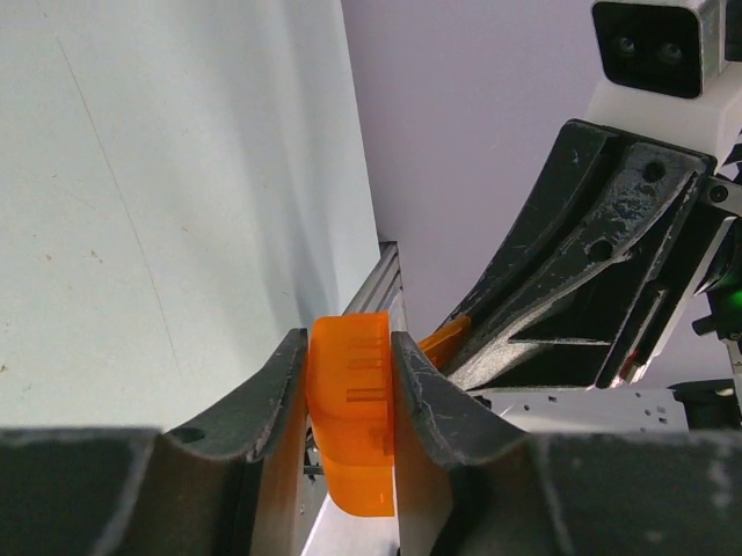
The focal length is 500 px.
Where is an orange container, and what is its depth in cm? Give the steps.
Pixel: (350, 364)
Opposite edges: (348, 315), (350, 514)
Size in the image = sqrt((350 - 348)^2 + (514 - 315)^2) = 199 px
Physical size ≈ 5.7 cm
Distance from the camera = focal length * physical size / size in the image = 500 * 5.7 / 199 = 14.3 cm
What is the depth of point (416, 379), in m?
0.102
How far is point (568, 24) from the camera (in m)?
0.600
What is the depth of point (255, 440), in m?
0.071
